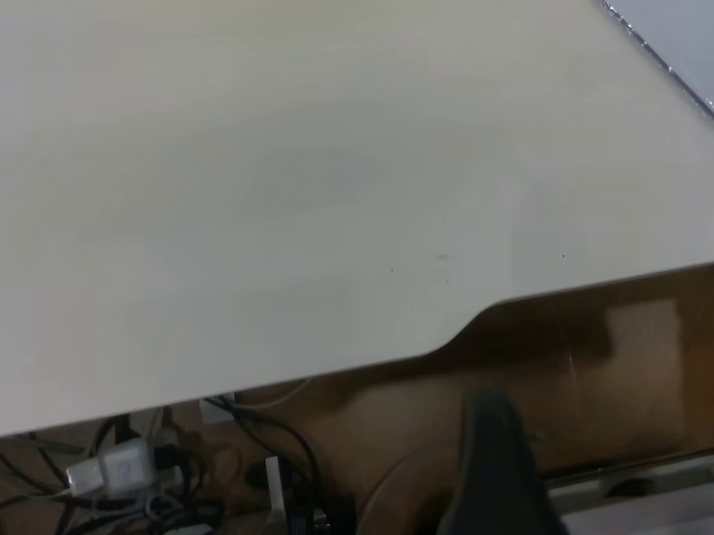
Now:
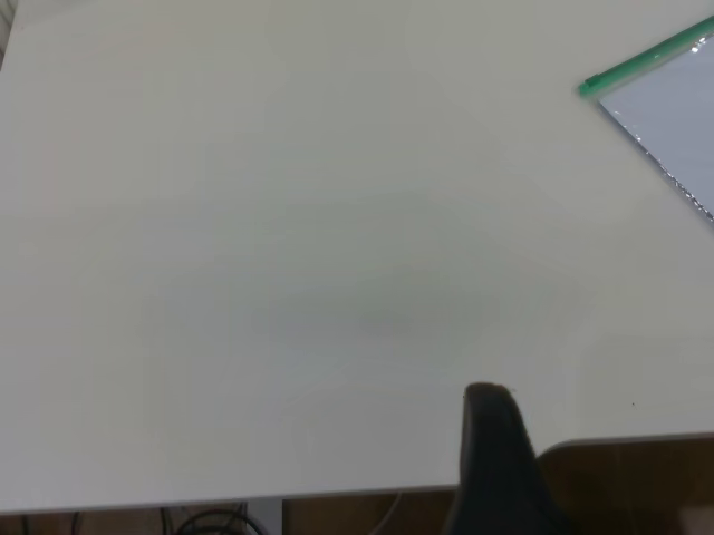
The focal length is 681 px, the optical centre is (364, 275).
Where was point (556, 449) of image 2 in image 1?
[490, 308]
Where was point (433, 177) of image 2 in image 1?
[336, 20]
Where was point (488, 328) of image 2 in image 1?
[411, 192]
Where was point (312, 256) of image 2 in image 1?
[209, 130]
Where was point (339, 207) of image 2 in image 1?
[232, 67]
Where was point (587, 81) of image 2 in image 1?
out of view
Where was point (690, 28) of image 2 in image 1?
out of view
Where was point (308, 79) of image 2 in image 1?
out of view
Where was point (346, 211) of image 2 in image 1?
[240, 71]
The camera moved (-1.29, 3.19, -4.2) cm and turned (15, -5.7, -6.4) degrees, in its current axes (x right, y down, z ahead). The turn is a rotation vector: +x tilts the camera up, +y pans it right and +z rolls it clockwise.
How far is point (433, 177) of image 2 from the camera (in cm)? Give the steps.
In image 1: (336, 20)
Lens distortion: small
Without the rotation = (336, 20) rotated by (-15, 5.7, 6.4) degrees = (421, 211)
Disparity in y = 211 - 177 = 34 px
Pixels from centre = 211 - 275 = -64 px
Depth = (focal length × move down - pixels from centre × move ahead) / disparity = (681 × 3.19 - (-64) × (-4.2)) / 34 = (2172.39 - 268.8) / 34 = 1903.59 / 34 = 56.0 cm
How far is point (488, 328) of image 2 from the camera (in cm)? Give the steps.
In image 1: (411, 192)
Lens distortion: small
Without the rotation = (411, 192) rotated by (-15, 5.7, 6.4) degrees = (479, 381)
Disparity in y = 381 - 328 = 53 px
Pixels from centre = 381 - 275 = 106 px
Depth = (focal length × move down - pixels from centre × move ahead) / disparity = (681 × 3.19 - 106 × (-4.2)) / 53 = (2172.39 - (-445.2)) / 53 = 2617.59 / 53 = 49.4 cm
